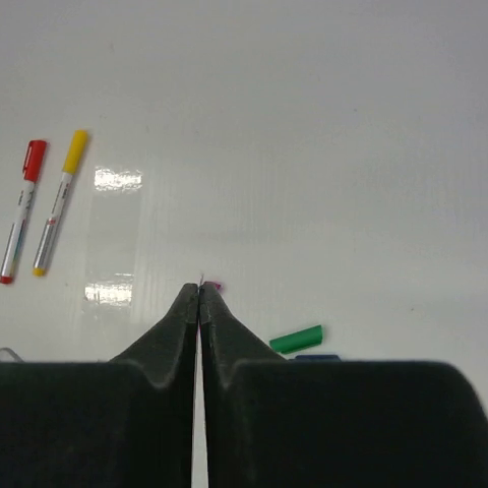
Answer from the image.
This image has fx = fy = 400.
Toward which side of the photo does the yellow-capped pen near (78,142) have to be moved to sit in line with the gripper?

right

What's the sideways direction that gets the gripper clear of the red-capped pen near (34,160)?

right

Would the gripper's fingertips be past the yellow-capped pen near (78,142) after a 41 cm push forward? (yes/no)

yes

